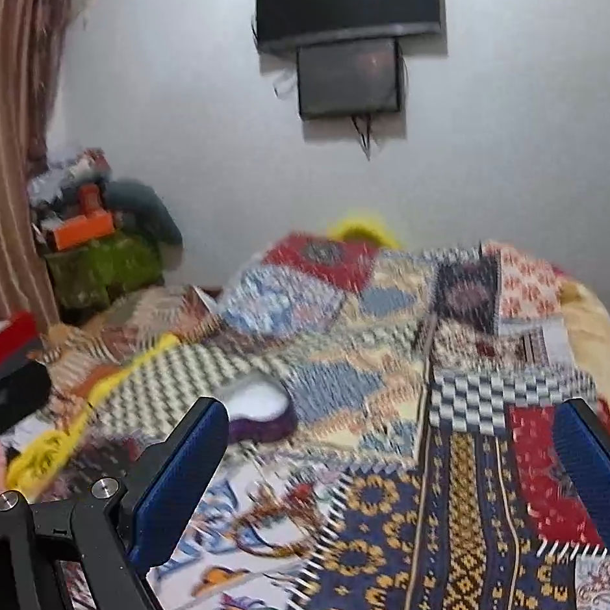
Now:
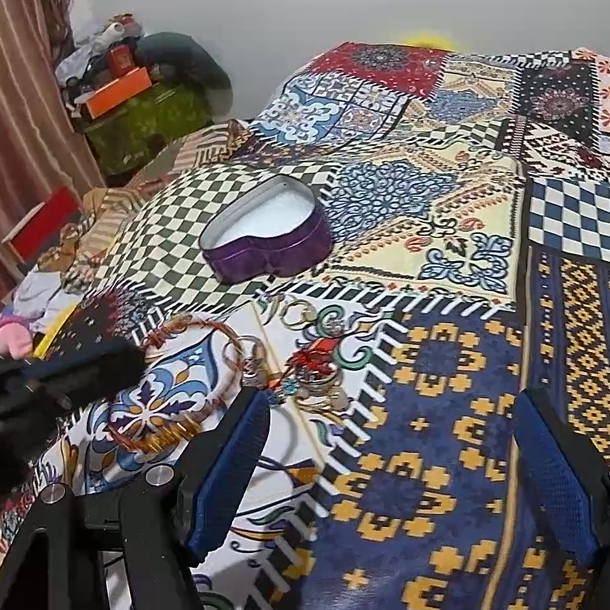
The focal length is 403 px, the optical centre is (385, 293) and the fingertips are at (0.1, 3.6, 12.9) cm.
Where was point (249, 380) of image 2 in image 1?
[260, 507]
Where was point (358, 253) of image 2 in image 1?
[319, 432]
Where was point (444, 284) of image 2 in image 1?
[373, 452]
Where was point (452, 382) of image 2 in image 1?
[381, 507]
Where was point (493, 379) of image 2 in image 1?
[404, 505]
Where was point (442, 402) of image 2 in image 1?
[376, 517]
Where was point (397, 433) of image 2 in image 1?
[352, 533]
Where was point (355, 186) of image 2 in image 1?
[311, 382]
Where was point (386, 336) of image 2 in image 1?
[341, 483]
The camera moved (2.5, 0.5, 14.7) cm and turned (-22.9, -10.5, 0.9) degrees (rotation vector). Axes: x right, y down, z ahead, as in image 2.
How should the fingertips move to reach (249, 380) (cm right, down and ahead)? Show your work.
Same point in image 1: (260, 507)
Lens distortion: too large to triangulate
Depth ≈ 18.4 cm
Right of the camera ≈ -6.6 cm
Down from the camera ≈ 4.2 cm
Offset = (right, down, depth) - fingertips = (-6.6, 4.2, 18.4) - (0.1, 3.6, 12.9) = (-6.7, 0.6, 5.5) cm
Would closing now pinch that exact spot? no
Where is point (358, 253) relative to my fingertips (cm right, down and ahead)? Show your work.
Same point in image 1: (319, 432)
Lens distortion: too large to triangulate
Depth ≈ 24.2 cm
Right of the camera = (x - centre x) * depth / focal length = (358 - 385) * 24.2 / 403 = -1.6 cm
Down from the camera = (y - centre y) * depth / focal length = (253 - 293) * 24.2 / 403 = -2.4 cm
Offset = (right, down, depth) - fingertips = (-1.6, -2.4, 24.2) - (0.1, 3.6, 12.9) = (-1.7, -6.0, 11.3) cm
Would closing now pinch that exact spot? no
